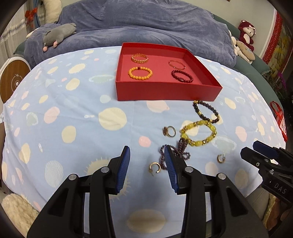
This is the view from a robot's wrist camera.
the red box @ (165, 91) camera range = 21.5 cm
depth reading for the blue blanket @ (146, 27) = 86.4 cm
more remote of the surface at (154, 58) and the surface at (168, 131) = the surface at (154, 58)
